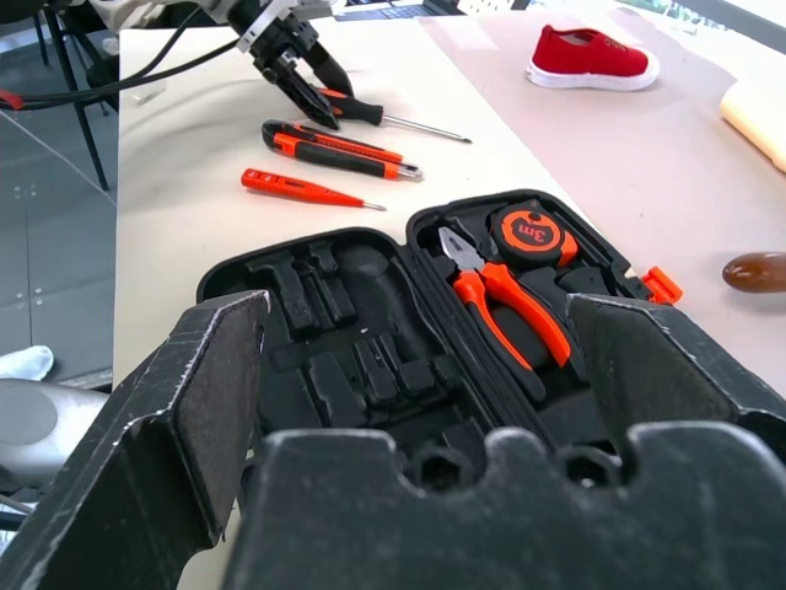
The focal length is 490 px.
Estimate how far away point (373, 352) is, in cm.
29.9
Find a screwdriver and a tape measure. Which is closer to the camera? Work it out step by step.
Screwdriver: pixel (254, 178), depth ≈ 40.8 cm
Tape measure: pixel (528, 236), depth ≈ 36.3 cm
Depths: 36.3 < 40.8
Closer to the camera: tape measure
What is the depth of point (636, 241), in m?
0.404
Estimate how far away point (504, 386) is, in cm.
27.9
